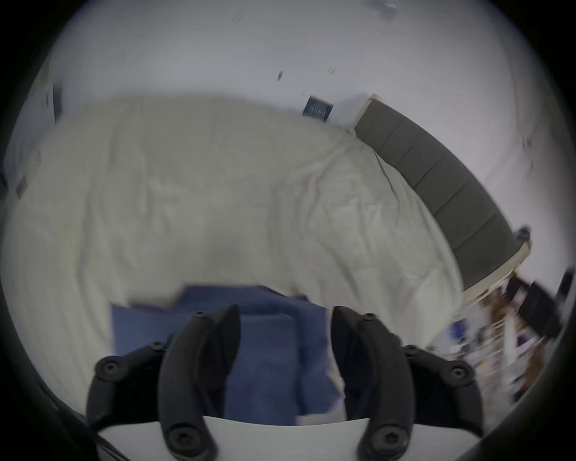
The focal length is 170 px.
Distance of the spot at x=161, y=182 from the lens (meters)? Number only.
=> 0.238
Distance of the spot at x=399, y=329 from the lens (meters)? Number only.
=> 0.248
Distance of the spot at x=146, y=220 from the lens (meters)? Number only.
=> 0.198
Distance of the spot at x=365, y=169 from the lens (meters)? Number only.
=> 0.589
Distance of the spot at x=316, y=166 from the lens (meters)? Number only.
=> 0.446
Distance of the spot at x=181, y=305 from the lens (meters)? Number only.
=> 0.161
